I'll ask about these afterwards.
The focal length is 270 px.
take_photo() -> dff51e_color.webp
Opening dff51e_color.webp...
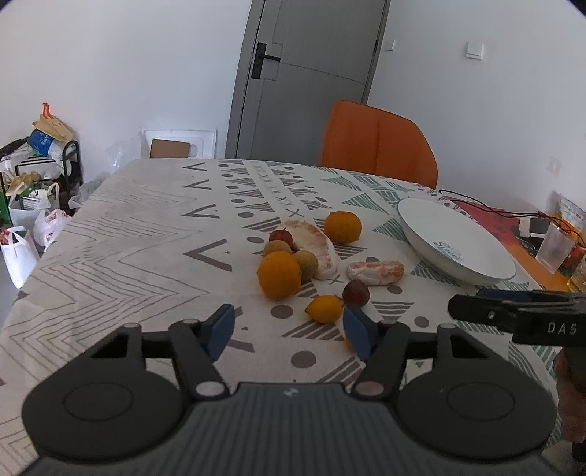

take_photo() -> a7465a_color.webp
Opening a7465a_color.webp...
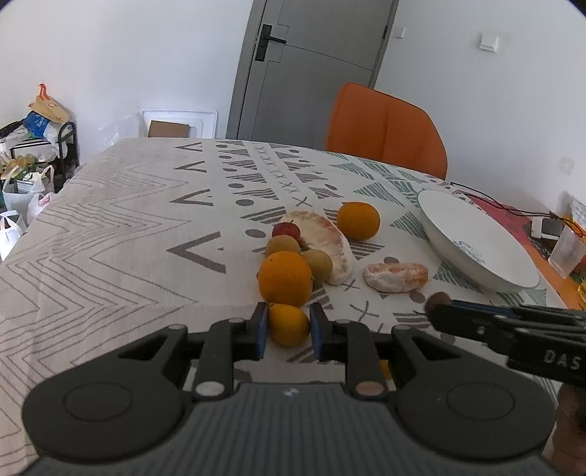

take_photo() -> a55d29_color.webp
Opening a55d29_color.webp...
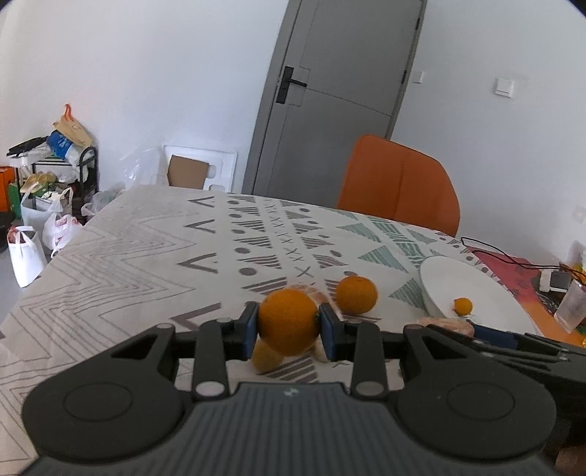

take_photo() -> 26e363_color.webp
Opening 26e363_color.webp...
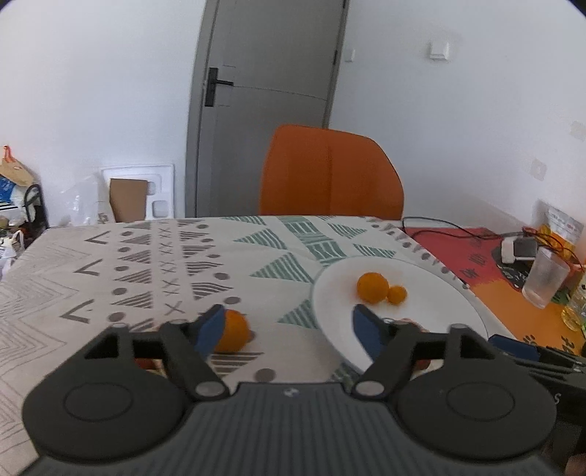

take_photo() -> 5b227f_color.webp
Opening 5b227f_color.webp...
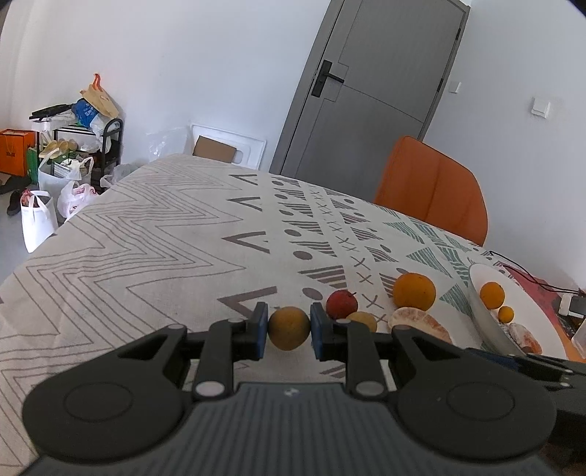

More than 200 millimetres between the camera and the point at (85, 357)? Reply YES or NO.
NO
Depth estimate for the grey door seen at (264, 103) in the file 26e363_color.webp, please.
1458 millimetres
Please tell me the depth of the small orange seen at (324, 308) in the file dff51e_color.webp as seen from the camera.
204 millimetres
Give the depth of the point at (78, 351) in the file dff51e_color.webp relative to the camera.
133 millimetres
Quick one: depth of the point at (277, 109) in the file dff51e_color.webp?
1545 millimetres
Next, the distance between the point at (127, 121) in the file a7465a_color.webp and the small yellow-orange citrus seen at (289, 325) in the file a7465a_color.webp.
1537 millimetres
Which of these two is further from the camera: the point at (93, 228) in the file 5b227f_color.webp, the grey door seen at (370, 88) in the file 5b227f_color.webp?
the grey door seen at (370, 88) in the file 5b227f_color.webp
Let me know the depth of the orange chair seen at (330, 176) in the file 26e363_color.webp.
794 millimetres
